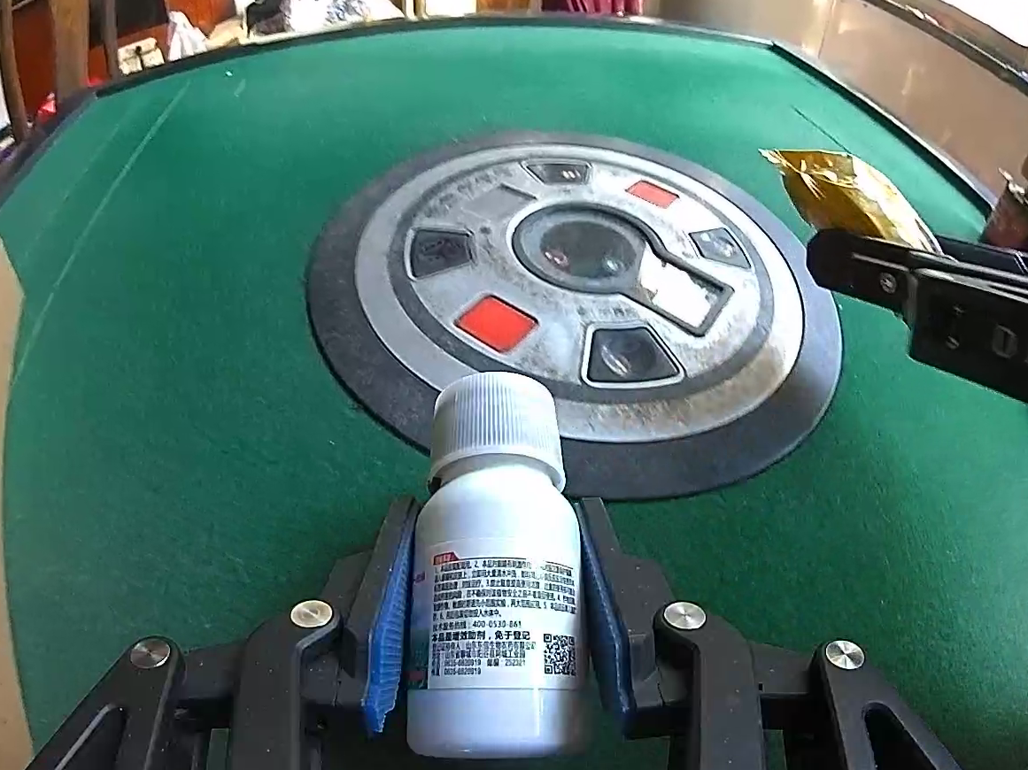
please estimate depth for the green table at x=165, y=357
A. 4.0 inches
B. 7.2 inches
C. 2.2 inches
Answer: B.
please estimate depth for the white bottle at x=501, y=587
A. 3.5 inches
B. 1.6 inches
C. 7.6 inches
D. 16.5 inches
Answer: A.
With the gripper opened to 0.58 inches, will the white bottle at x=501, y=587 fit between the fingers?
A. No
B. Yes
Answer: A.
